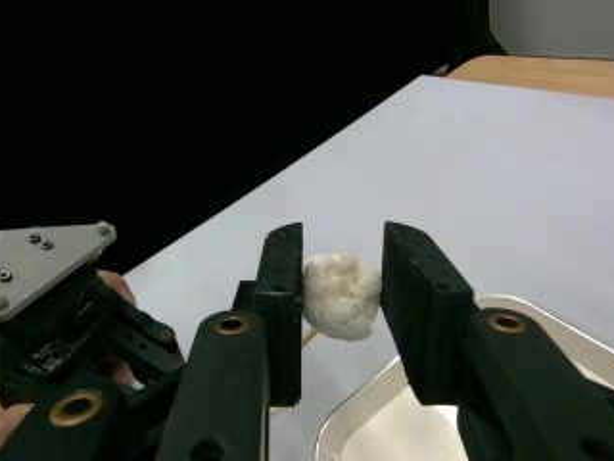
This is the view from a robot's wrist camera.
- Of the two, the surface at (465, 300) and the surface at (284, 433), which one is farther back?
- The surface at (284, 433)
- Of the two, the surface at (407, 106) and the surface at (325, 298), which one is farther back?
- The surface at (407, 106)
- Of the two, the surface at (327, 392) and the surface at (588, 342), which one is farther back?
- The surface at (327, 392)
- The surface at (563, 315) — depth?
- About 237 mm
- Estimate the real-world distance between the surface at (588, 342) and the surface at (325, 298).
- About 183 mm
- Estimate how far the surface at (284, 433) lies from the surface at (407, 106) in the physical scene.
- About 410 mm
